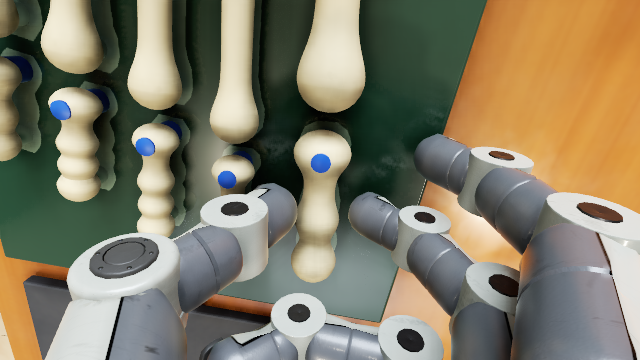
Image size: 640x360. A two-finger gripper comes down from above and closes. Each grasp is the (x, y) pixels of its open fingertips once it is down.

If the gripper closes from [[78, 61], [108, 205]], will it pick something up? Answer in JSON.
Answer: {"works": true}

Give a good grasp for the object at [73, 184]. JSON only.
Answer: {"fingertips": [[56, 131], [129, 149]]}

